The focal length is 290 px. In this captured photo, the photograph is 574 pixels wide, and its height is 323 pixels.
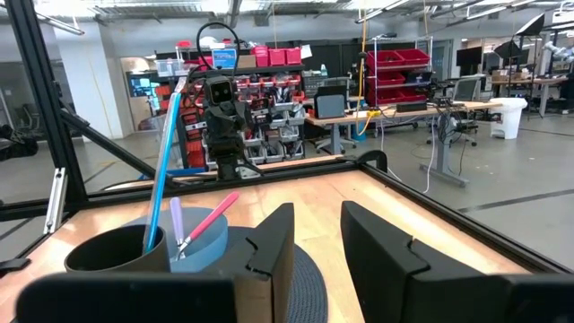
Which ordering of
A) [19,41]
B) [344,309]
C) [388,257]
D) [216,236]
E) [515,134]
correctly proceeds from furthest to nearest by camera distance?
[515,134]
[19,41]
[216,236]
[344,309]
[388,257]

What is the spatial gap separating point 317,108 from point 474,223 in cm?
201.6

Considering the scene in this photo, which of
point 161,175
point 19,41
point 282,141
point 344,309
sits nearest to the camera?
point 161,175

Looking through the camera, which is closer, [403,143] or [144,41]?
[403,143]

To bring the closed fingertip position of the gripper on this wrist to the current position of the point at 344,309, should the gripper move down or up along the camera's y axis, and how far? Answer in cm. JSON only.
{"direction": "down", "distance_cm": 14.8}

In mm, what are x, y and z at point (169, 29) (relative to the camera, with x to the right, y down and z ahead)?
(-2082, -2365, 5093)

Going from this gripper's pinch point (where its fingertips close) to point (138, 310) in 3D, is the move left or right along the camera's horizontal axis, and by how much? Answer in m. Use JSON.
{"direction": "left", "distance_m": 0.029}

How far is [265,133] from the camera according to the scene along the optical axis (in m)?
2.432

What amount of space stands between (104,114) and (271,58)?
156.26 inches

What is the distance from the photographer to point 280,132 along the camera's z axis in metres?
2.365

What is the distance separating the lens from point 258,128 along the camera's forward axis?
93.59 inches

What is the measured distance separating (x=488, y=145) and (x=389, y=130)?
1.605 m

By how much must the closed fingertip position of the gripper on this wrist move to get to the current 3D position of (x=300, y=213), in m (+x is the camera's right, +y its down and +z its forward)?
(0.014, 0.081, 0.470)

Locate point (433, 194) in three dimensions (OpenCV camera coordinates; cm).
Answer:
(131.1, 27.9, 260.3)

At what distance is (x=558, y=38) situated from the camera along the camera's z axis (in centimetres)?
454.7

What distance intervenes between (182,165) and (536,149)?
4280 millimetres

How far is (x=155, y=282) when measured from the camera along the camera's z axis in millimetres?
35

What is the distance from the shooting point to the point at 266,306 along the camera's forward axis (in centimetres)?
5.2

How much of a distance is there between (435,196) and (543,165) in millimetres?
1523

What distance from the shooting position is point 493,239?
0.415m

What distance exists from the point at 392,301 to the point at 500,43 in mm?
6549

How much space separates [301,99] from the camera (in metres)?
2.426

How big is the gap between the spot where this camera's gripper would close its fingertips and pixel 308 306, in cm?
26.5

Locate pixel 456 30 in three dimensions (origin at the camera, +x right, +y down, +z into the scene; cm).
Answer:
(299.9, -235.8, 513.1)

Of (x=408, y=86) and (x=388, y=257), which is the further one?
(x=408, y=86)

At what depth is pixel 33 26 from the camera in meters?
0.580

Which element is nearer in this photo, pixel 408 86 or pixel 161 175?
pixel 161 175
